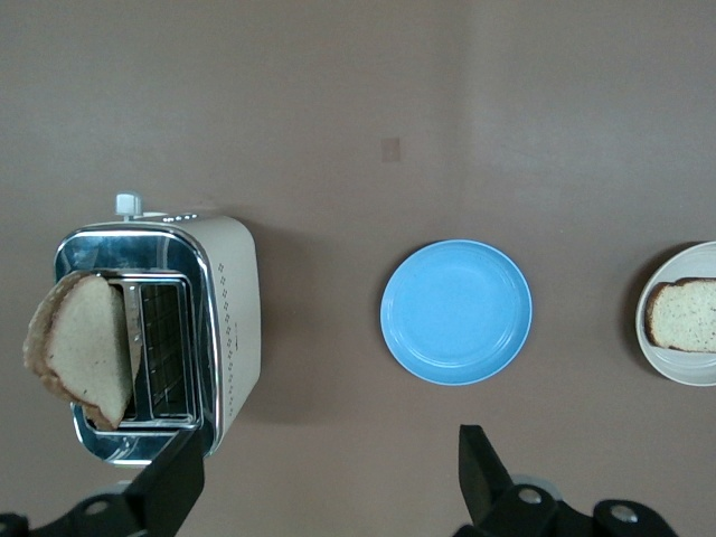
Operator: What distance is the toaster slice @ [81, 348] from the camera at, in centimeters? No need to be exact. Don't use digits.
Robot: thirty-seven centimetres
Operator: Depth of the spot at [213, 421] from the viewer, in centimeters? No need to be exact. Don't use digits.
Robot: forty-three centimetres
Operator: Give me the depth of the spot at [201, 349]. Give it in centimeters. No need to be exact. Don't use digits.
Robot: forty-two centimetres
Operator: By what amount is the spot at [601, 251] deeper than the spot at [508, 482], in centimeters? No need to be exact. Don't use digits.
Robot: forty-six centimetres
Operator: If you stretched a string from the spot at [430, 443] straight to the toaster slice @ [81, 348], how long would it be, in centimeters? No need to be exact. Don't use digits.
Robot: forty-seven centimetres
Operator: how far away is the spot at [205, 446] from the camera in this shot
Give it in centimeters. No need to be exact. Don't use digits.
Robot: forty-four centimetres
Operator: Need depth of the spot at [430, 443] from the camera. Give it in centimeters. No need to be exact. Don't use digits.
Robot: sixty-three centimetres
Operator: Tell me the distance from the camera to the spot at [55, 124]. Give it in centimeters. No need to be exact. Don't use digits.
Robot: fifty-five centimetres
